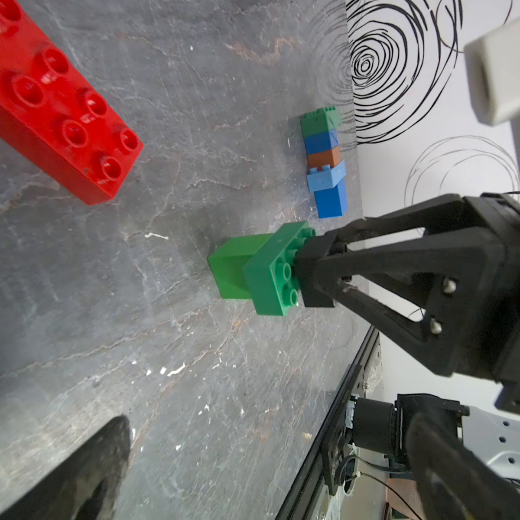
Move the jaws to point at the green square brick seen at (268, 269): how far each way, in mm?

1 right; 13 up

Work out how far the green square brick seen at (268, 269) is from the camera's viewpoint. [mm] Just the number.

160

